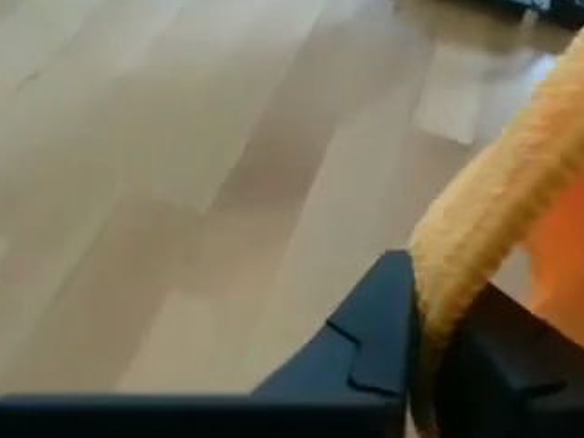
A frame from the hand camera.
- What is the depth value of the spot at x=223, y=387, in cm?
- 28.5 cm
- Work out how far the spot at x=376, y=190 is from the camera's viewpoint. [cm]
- 36.4 cm
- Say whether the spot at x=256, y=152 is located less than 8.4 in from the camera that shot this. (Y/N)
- N
